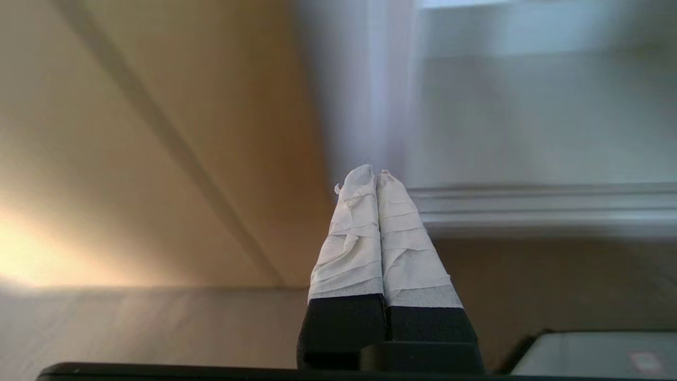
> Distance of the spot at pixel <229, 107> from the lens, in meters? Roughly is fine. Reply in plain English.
The distance between the lens and the spot at pixel <229, 107> is 0.30 m.
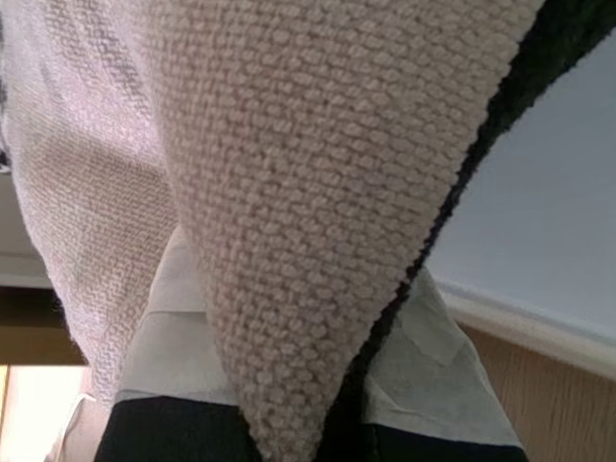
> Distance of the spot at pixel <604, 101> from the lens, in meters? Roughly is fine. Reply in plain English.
The distance between the lens and the spot at pixel <604, 101> is 0.64 m.
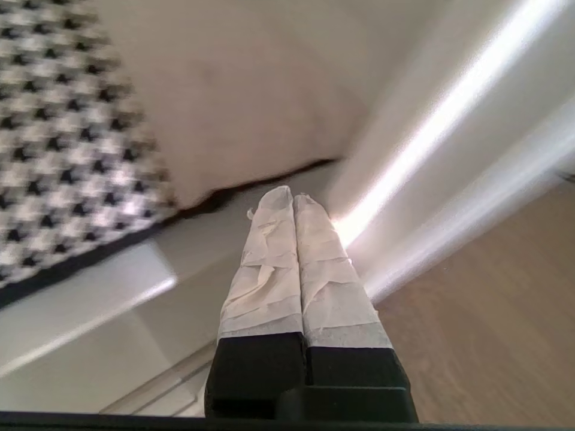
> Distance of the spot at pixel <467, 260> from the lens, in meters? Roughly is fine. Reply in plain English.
The distance between the lens and the spot at pixel <467, 260> is 1.20 m.
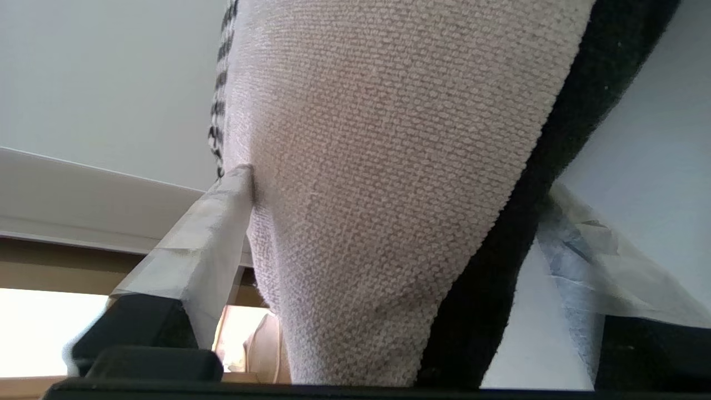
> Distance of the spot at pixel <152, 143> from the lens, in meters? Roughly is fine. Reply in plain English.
The distance between the lens and the spot at pixel <152, 143> is 0.48 m.
